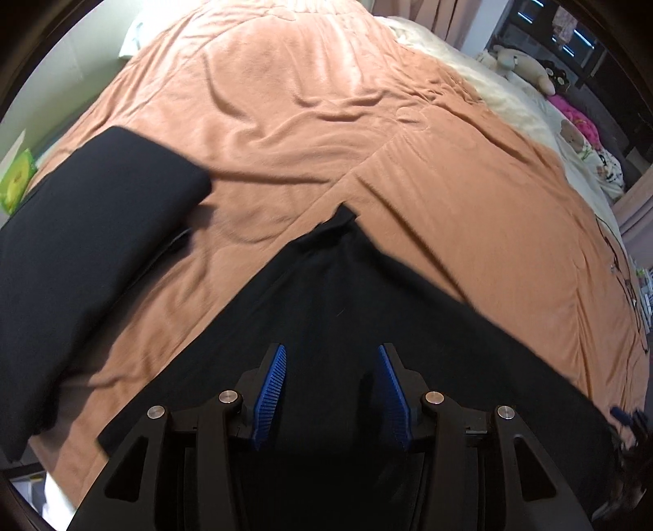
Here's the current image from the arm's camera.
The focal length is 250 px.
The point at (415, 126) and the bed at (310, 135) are 17.8 cm apart.
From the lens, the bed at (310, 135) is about 26.2 cm away.
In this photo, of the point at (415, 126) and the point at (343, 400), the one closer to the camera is the point at (343, 400).
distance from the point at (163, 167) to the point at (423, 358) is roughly 23.0 cm
